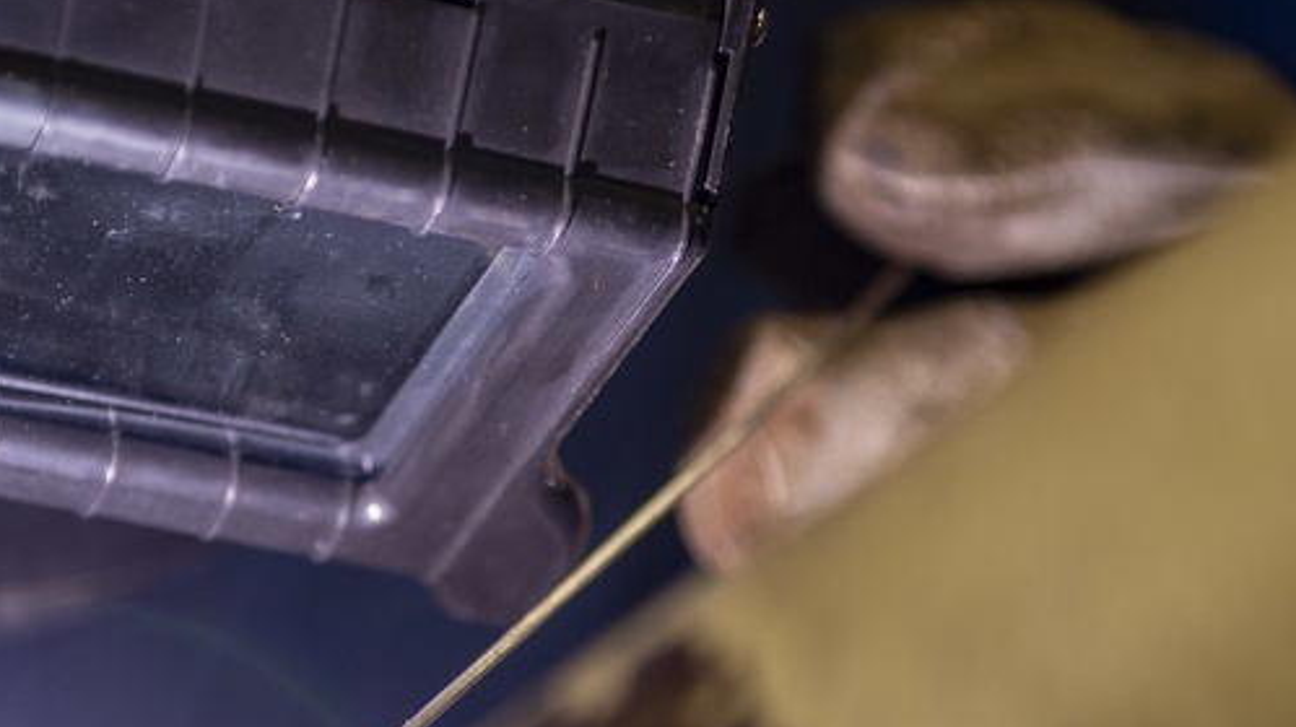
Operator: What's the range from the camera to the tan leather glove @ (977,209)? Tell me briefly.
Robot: The estimated depth of the tan leather glove @ (977,209) from the camera is 532 millimeters.
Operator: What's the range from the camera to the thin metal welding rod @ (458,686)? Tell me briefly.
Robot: The estimated depth of the thin metal welding rod @ (458,686) from the camera is 449 millimeters.
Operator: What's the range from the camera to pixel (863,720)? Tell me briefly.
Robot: The estimated depth of pixel (863,720) from the camera is 331 millimeters.
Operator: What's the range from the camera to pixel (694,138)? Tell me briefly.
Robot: The estimated depth of pixel (694,138) from the camera is 498 millimeters.
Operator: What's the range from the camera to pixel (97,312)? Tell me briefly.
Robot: The estimated depth of pixel (97,312) from the camera is 520 millimeters.
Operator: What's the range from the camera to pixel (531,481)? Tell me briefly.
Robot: The estimated depth of pixel (531,481) from the camera is 553 millimeters.
